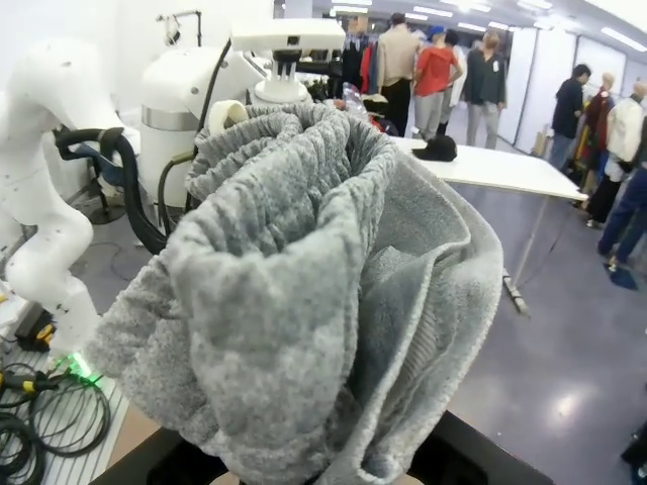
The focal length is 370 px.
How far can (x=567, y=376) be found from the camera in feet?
5.380

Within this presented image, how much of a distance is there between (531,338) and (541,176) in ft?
3.100

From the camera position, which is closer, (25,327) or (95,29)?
(25,327)

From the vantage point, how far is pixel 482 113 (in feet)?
12.543

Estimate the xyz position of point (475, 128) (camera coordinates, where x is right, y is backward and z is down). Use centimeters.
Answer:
(182.2, -397.7, -148.7)

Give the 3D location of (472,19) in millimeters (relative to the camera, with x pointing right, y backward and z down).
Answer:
(2526, -4977, -3960)

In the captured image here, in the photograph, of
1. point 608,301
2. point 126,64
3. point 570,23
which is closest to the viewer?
point 608,301

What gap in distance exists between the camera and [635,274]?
7.912 feet

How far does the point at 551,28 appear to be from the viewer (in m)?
3.833

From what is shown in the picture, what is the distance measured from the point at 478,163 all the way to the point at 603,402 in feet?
4.982

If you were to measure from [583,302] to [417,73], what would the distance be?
8.724ft

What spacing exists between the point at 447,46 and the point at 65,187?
152.77 inches

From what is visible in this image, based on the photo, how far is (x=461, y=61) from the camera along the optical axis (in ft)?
11.061

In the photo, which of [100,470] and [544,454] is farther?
[544,454]

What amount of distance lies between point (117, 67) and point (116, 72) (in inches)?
2.05

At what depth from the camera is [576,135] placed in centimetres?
352.4

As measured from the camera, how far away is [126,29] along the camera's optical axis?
8.777ft

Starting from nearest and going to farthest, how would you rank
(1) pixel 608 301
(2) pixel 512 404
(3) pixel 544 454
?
1. (3) pixel 544 454
2. (2) pixel 512 404
3. (1) pixel 608 301

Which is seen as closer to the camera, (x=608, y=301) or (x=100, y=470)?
(x=100, y=470)

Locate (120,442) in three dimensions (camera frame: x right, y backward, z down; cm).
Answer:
(-35.8, -51.4, 33.4)

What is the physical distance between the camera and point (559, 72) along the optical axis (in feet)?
12.712

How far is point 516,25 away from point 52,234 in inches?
254.95

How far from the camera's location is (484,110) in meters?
3.773
